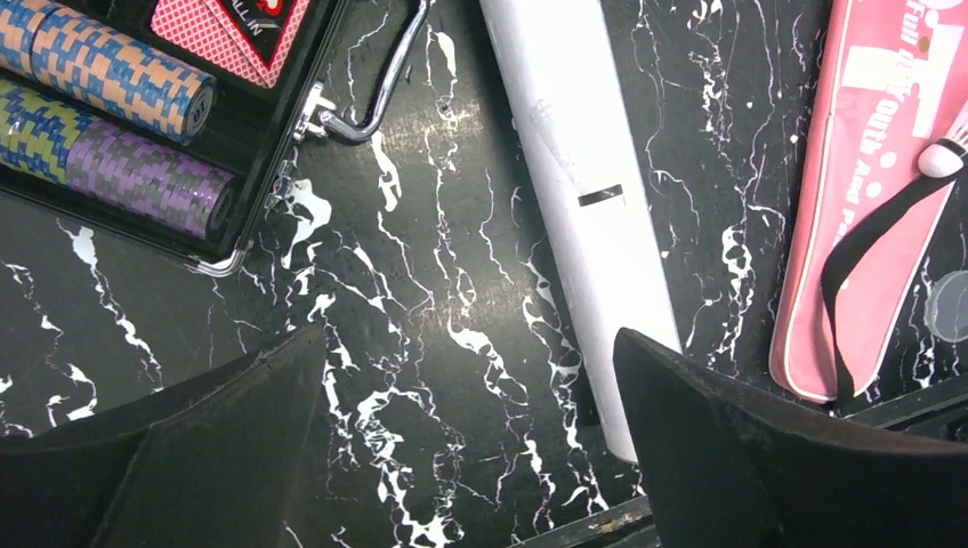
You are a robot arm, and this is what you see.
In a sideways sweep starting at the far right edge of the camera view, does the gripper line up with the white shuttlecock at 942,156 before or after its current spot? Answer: before
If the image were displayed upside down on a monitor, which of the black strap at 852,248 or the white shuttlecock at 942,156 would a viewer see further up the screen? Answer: the black strap
